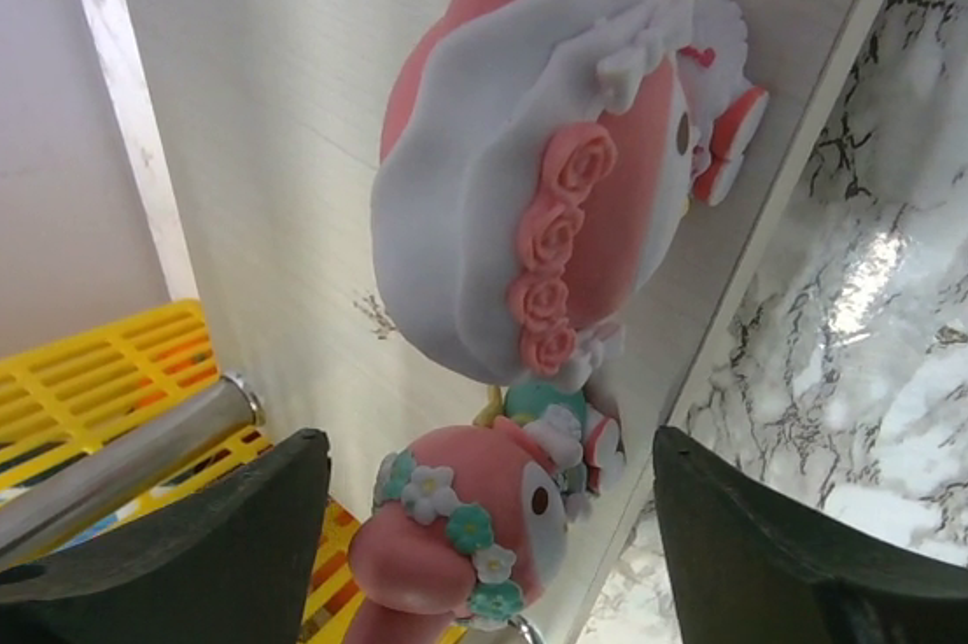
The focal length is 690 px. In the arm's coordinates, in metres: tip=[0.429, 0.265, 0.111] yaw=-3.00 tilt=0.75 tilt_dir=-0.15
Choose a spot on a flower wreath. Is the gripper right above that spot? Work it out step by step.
Flower wreath: pixel (469, 527)
Where the gripper would land: (489, 447)
Offset right in the image ≈ 0.014 m (as if seen from straight overhead; perspective puts the point's pixel left of the landing spot)
Offset up in the image ≈ 0.004 m
Image right, in the arm's axes = (cos(yaw), sin(yaw)) = (cos(-3.00), sin(-3.00)) = (-0.990, -0.141)
Image up, in the arm's axes = (-sin(yaw), cos(yaw)) = (0.141, -0.990)
Move = offset right * image right + offset up * image up = 0.014 * (-0.990, -0.141) + 0.004 * (0.141, -0.990) = (-0.013, -0.006) m
Goal = tip + move = (0.429, 0.265) + (-0.013, -0.006) = (0.416, 0.259) m
Length of the move = sqrt((-0.013)^2 + (-0.006)^2) = 0.014 m
Lined up (within 0.02 m)? 0.014 < 0.02, so yes
